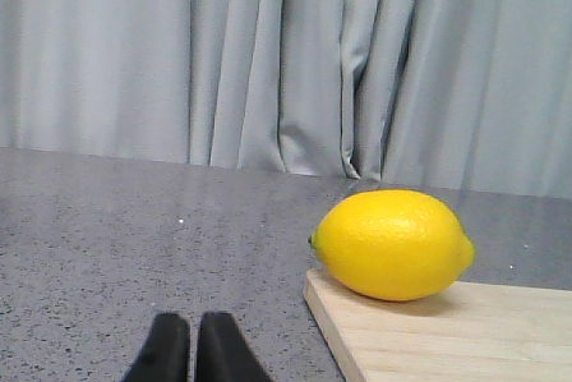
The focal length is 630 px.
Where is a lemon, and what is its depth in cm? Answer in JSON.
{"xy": [391, 243], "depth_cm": 35.5}
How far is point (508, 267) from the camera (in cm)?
52.3
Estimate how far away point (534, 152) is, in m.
0.778
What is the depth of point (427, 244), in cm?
35.2
